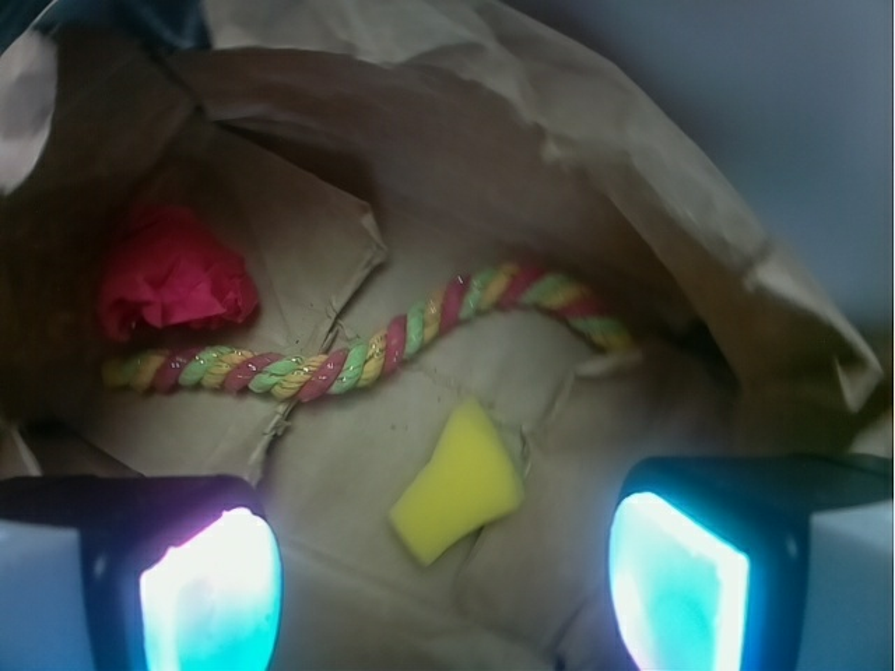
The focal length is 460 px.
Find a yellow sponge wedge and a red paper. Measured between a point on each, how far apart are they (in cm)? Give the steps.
Yellow sponge wedge: pixel (459, 481), depth: about 18.4 cm
Red paper: pixel (175, 273), depth: about 16.6 cm
Difference in the image plane: about 13.3 cm
Depth difference = 18.4 - 16.6 = 1.8 cm
Distance = sqrt(difference in the image plane^2 + depth difference^2) = sqrt(13.3^2 + 1.8^2) = 13.4 cm
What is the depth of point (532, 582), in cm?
20.9
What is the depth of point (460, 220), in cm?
21.8
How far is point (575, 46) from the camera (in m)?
0.112
